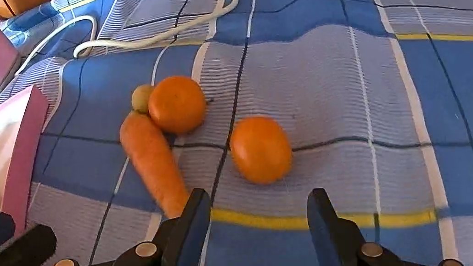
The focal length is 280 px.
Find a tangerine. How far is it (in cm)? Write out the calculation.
Position in the image: (260, 144)
Edge pixels: (251, 117), (271, 182)
Size in the image = √((271 − 251)² + (182 − 117)²) = 68 px
Actual size ≈ 3.8 cm
Distance from the camera = focal length × actual size / size in the image = 280 × 3.8 / 68 = 15.6 cm
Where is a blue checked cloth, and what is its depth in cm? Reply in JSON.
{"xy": [459, 115], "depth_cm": 15.9}
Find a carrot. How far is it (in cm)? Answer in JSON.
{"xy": [145, 146], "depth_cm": 17.1}
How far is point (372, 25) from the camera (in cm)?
22.3
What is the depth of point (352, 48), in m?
0.205
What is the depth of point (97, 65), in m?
0.250
